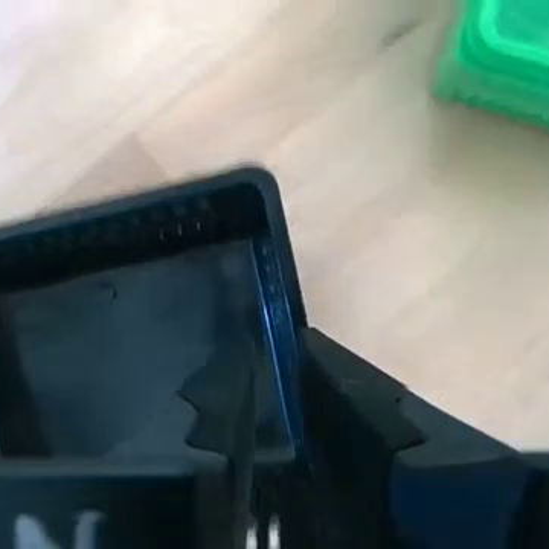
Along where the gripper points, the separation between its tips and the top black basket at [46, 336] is 10 centimeters.
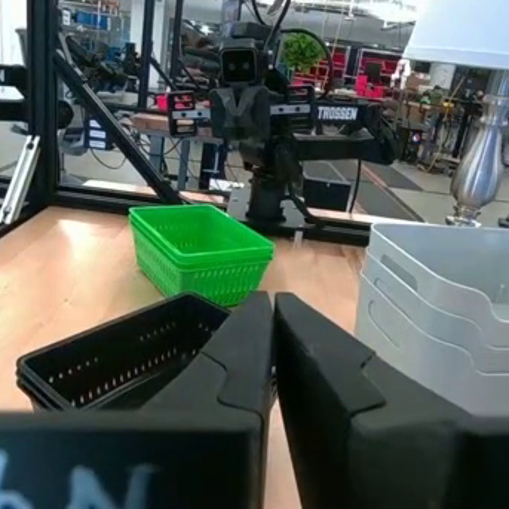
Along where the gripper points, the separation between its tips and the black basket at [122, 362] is 20 centimeters.
